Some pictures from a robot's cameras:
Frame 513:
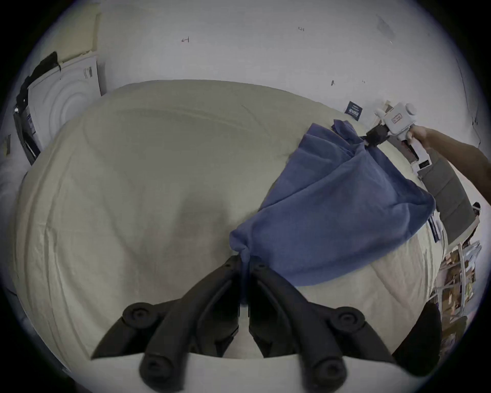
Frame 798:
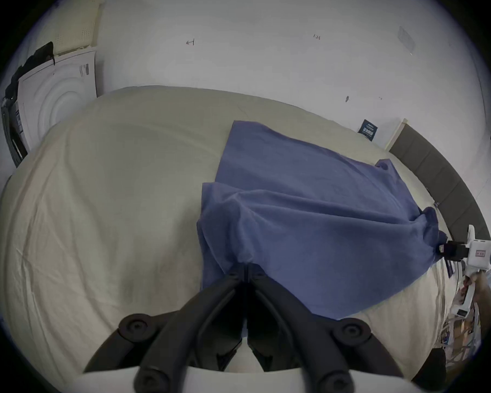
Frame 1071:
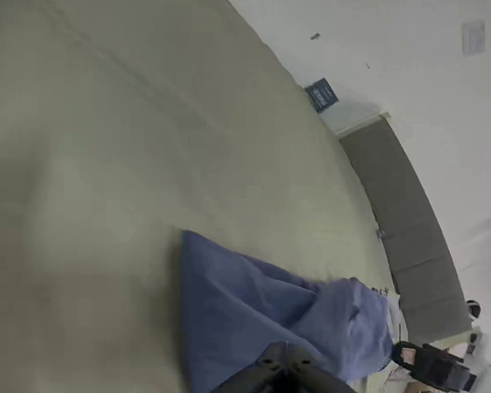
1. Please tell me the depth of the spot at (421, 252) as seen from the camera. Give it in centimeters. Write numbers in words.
Eighty-one centimetres.
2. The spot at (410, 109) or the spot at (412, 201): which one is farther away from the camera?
The spot at (410, 109).
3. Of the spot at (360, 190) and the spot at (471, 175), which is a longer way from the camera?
The spot at (471, 175).
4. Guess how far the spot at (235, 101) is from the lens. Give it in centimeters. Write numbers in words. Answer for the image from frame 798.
Fifty-two centimetres.
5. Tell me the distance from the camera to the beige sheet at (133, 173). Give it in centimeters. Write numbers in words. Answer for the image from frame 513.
Fifteen centimetres.
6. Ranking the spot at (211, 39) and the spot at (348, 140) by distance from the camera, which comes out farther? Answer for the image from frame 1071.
The spot at (348, 140).
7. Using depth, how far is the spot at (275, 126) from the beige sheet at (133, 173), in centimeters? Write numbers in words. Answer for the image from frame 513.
Twenty-eight centimetres.
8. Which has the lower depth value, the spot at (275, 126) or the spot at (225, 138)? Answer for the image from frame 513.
The spot at (225, 138).
